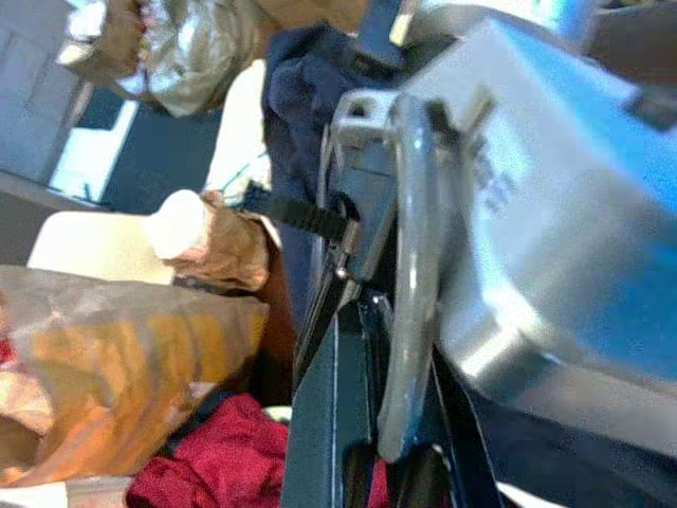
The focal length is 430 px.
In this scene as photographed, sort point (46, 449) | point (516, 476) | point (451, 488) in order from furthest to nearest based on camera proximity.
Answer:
point (46, 449), point (516, 476), point (451, 488)

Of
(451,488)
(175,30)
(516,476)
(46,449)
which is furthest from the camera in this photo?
(175,30)

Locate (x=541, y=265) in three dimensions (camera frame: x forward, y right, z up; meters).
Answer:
(0.063, 0.029, -0.002)

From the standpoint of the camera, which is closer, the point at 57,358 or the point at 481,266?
the point at 481,266

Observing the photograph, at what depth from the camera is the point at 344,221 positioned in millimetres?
97

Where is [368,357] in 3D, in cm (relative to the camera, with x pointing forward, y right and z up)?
(7.6, 0.5, -1.8)

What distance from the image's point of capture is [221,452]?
38.4 centimetres

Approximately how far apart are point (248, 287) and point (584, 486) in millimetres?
438

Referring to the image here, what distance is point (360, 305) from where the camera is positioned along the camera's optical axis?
91 millimetres

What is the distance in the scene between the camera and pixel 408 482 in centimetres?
6.4

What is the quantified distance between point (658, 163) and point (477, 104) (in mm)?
29

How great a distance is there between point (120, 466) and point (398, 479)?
0.40 meters

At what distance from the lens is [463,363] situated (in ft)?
0.20

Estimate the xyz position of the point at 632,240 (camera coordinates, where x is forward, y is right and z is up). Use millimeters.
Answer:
(60, 41, 2)

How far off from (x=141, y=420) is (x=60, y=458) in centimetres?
6.3

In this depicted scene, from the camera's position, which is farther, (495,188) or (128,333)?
(128,333)

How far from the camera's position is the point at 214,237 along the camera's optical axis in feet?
1.67

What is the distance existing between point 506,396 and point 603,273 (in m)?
0.02

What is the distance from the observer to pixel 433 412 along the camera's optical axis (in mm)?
68

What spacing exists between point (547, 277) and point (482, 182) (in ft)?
0.06

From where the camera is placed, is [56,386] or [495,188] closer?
[495,188]

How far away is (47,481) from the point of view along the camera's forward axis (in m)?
0.35

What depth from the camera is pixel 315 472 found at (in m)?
0.06
